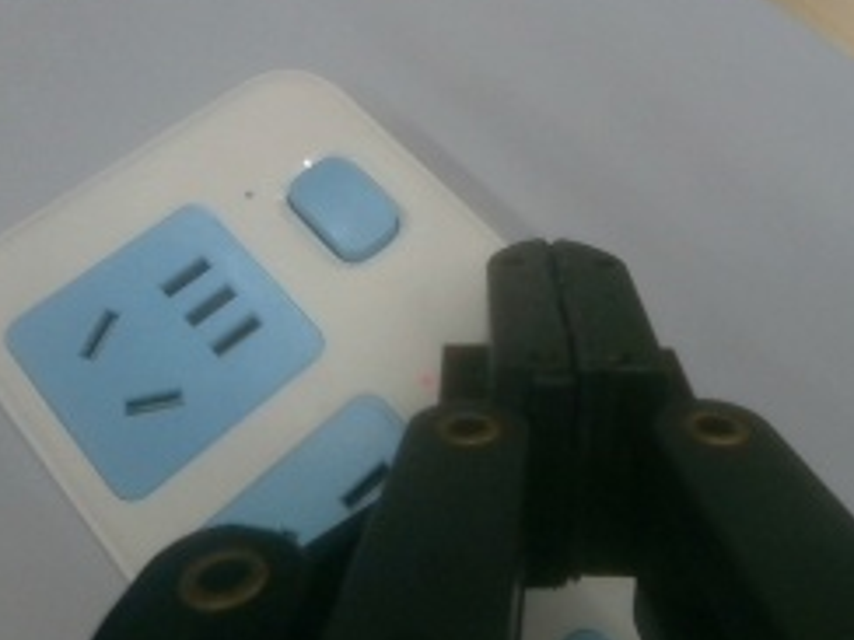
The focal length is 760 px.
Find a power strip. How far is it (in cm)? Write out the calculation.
Pixel: (208, 320)
Endpoints: (47, 460), (449, 192)
Span in pixels = sqrt((449 - 47)^2 + (460 - 192)^2) = 483 px
Real span ≈ 7.0 cm
Distance from the camera = focal length * real span / span in pixels = 760 * 7.0 / 483 = 11.0 cm
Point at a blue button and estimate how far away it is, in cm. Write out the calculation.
Pixel: (341, 201)
Endpoints: (319, 233), (373, 179)
Span in pixels = sqrt((373 - 319)^2 + (233 - 179)^2) = 76 px
Real span ≈ 1.3 cm
Distance from the camera = focal length * real span / span in pixels = 760 * 1.3 / 76 = 13.0 cm
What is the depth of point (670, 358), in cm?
8.4
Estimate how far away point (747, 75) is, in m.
0.18
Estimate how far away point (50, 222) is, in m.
0.12
